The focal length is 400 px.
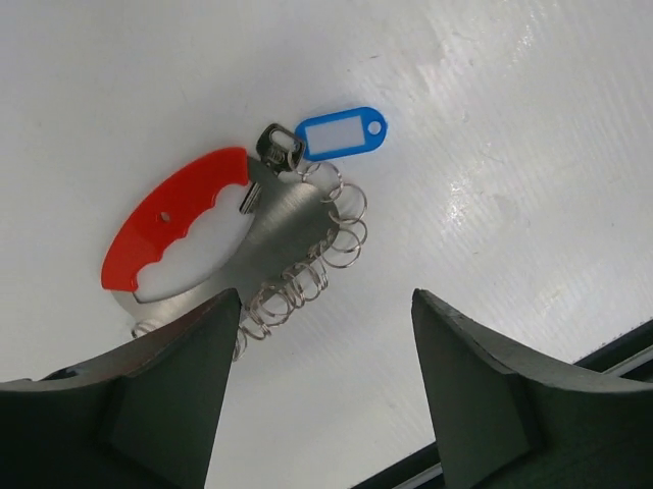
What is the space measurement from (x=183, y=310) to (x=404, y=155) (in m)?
0.156

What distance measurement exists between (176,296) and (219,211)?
6.0cm

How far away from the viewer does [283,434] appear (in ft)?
0.891

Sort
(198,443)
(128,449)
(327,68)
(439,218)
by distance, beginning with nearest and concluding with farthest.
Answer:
(128,449) < (198,443) < (327,68) < (439,218)

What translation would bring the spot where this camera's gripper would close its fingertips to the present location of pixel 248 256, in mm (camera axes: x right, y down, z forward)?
(-44, -14, 79)

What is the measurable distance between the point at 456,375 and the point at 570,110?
0.578 feet

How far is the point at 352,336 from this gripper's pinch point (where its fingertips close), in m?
0.106

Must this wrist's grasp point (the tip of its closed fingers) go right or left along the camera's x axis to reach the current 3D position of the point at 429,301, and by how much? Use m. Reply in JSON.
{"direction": "right", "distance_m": 0.034}

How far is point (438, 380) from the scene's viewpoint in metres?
0.115

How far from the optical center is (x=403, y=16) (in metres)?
0.191

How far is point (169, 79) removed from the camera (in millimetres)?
198

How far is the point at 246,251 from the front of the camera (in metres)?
0.227

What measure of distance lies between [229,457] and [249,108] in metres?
0.232

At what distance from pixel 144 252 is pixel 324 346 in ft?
0.394

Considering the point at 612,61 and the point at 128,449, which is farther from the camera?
the point at 612,61

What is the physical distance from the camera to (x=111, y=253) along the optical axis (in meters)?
0.223

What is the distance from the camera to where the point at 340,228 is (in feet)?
0.735

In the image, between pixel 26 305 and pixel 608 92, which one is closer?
pixel 608 92

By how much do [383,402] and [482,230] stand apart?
0.129 meters

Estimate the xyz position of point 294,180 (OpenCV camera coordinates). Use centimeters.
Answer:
(-1.9, -3.8, 21.6)

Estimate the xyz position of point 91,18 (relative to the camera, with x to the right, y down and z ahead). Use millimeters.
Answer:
(-113, -111, 189)

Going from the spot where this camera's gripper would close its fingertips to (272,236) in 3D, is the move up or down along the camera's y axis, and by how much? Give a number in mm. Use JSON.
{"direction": "up", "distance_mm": 25}

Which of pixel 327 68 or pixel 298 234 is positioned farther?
pixel 298 234

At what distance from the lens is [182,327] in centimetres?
10.4

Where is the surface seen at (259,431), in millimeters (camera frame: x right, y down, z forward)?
(-47, 123, 270)

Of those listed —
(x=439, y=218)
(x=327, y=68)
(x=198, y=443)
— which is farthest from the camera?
(x=439, y=218)

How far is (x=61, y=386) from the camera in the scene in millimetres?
60
